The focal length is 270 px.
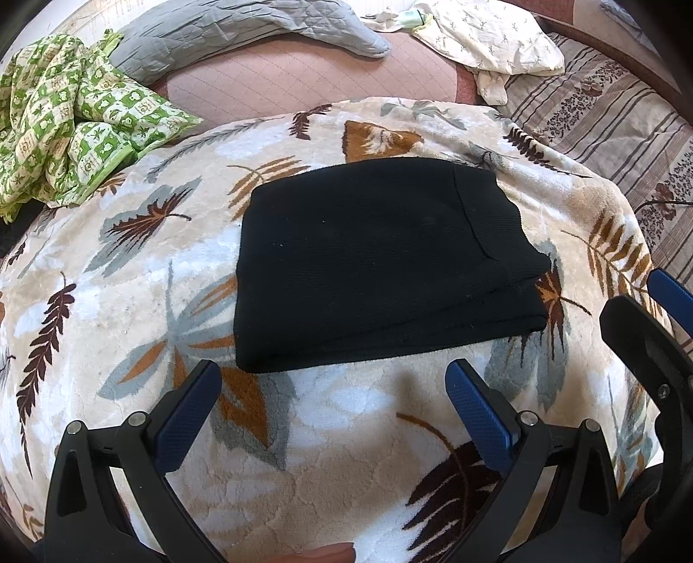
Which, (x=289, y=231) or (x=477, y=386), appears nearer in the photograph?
(x=477, y=386)

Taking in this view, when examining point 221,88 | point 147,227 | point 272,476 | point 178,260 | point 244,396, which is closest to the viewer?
point 272,476

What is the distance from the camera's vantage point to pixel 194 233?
0.220m

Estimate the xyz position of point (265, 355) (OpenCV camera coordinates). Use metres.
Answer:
(-0.034, 0.036, 0.128)

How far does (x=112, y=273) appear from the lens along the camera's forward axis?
0.638 ft

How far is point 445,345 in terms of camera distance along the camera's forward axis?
141 mm

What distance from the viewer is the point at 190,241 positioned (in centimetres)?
21.4

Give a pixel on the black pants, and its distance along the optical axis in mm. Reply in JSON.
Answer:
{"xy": [381, 264], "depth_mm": 141}

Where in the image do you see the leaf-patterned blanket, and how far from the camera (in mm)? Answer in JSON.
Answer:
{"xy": [108, 312], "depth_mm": 169}

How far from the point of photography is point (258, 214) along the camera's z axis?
0.600 feet

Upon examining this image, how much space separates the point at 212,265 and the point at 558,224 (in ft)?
1.158

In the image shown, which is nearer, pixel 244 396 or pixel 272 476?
pixel 272 476

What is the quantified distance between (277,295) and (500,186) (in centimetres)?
27.4

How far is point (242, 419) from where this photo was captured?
0.129 metres

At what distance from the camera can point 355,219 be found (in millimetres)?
161

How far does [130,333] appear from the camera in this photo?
0.158m

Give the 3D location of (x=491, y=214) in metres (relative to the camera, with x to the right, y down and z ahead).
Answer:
(0.115, -0.050, 0.164)

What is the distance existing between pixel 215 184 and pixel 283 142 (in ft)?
0.383

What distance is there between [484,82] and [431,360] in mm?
653
